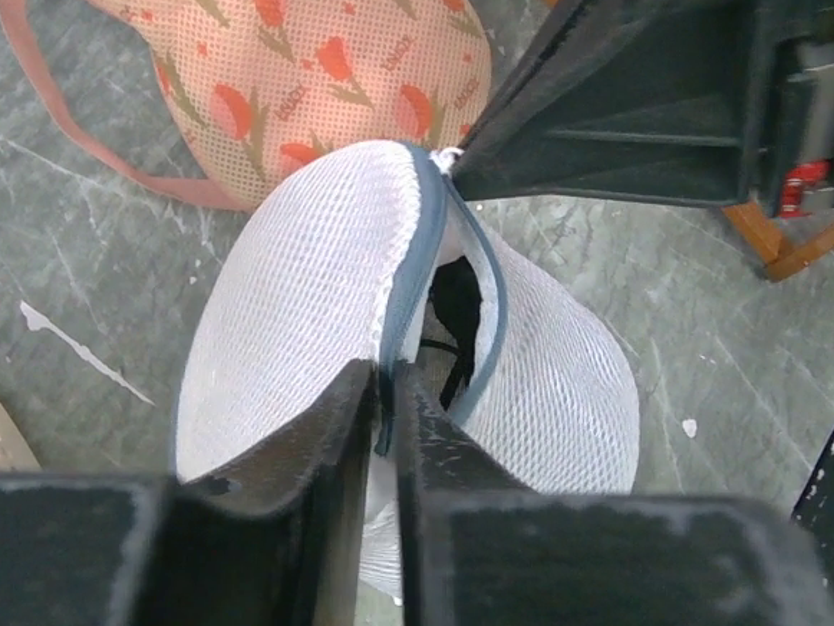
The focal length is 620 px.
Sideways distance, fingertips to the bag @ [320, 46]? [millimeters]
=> left: 45
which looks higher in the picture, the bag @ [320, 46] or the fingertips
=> the bag @ [320, 46]
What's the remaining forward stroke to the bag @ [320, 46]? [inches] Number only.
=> 9.4
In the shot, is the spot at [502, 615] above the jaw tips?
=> no
